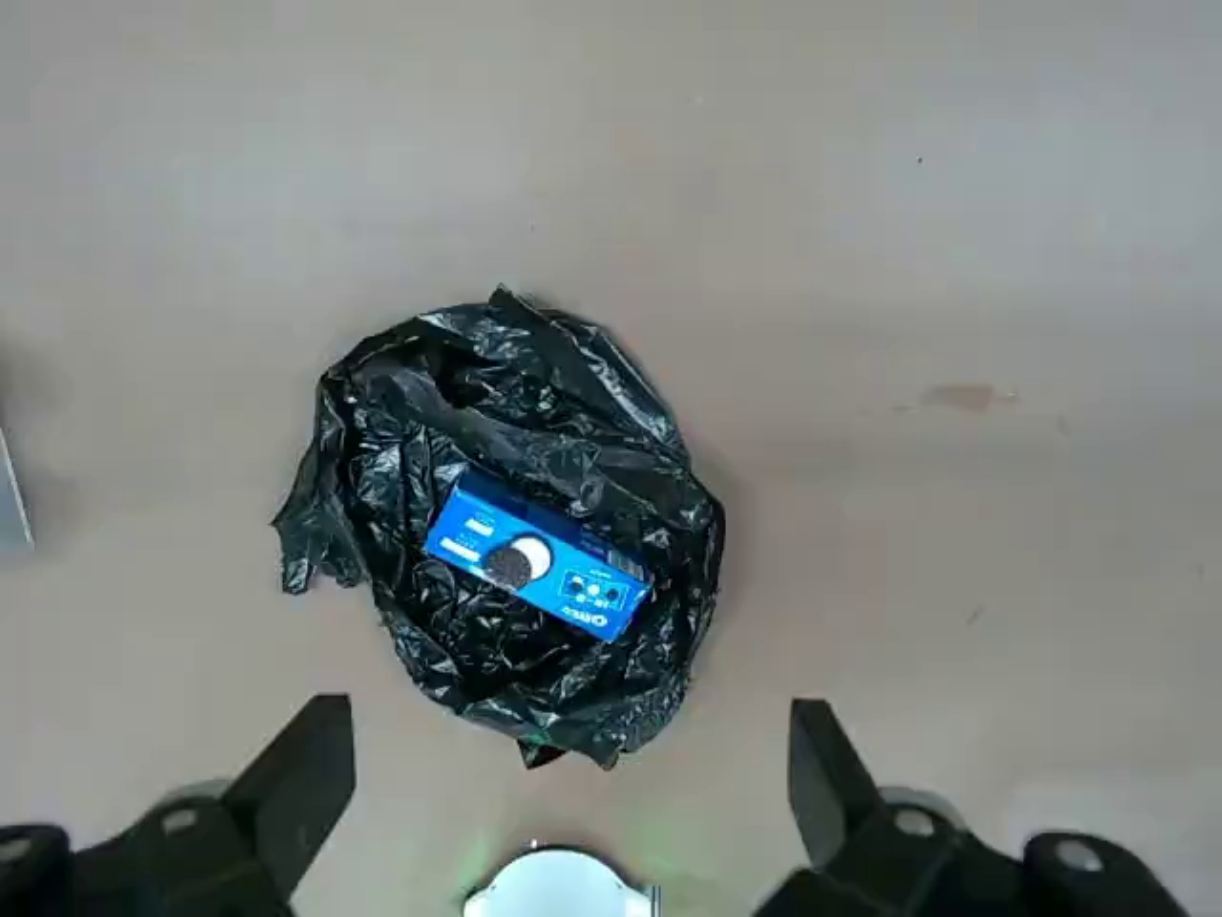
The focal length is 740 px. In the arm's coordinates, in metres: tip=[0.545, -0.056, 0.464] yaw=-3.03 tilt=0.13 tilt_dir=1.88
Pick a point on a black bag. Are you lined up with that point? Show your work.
Black bag: at (516, 390)
Spot straight below the gripper: (597, 402)
Error right in the image ~ -0.056 m
Error up in the image ~ 0.009 m
Image right, in the arm's axes = (cos(yaw), sin(yaw)) = (cos(-3.03), sin(-3.03)) = (-0.994, -0.111)
Image up, in the arm's axes = (-sin(yaw), cos(yaw)) = (0.111, -0.994)
Move = error right * image right + error up * image up = -0.056 * (-0.994, -0.111) + 0.009 * (0.111, -0.994) = (0.057, -0.003) m
Goal = tip + move = (0.545, -0.056) + (0.057, -0.003) = (0.602, -0.059) m
Length of the move = sqrt(0.057**2 + (-0.003)**2) = 0.057 m
Lined up (within 0.02 m)? 0.057 >= 0.02, so no
